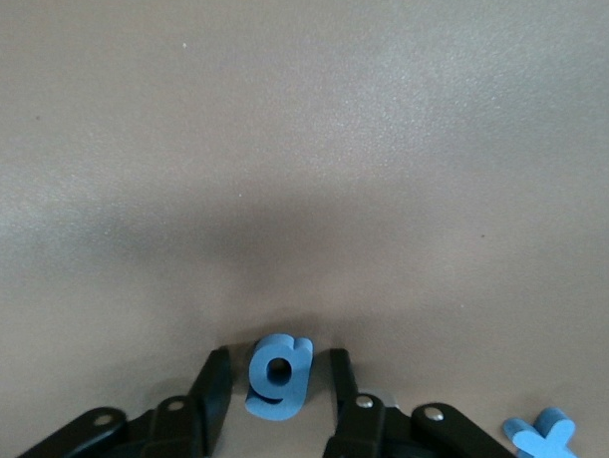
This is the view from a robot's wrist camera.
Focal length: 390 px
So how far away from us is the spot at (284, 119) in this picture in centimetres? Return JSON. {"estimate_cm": 14.1}
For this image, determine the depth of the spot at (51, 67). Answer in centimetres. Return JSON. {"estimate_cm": 14.1}
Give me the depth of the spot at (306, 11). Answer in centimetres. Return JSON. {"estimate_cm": 13.5}
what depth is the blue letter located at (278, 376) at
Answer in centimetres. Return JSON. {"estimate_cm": 15.3}
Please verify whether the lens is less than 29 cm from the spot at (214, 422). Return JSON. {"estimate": true}
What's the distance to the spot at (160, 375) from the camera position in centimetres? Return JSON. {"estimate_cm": 15.8}
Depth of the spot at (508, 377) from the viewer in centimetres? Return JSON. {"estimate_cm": 15.4}
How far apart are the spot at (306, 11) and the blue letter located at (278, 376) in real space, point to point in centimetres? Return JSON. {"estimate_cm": 13.7}
